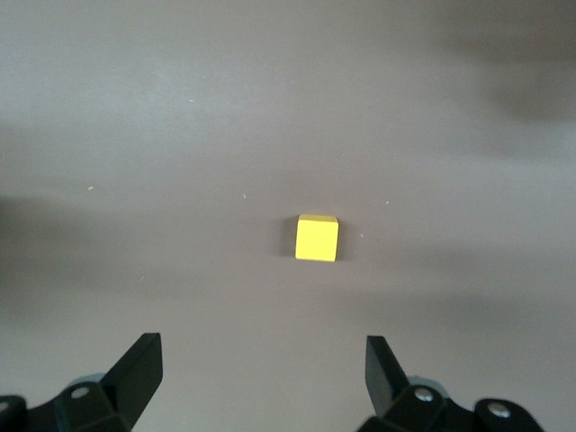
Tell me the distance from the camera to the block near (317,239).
~16.5 inches
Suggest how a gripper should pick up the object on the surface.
Grasp it gently by two opposite sides.
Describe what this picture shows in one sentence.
A small yellow block sits on a plain grey surface, with two black gripper fingers reaching in from the bottom corners.
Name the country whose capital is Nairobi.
Kenya
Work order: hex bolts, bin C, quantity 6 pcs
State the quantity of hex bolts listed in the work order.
6 pcs
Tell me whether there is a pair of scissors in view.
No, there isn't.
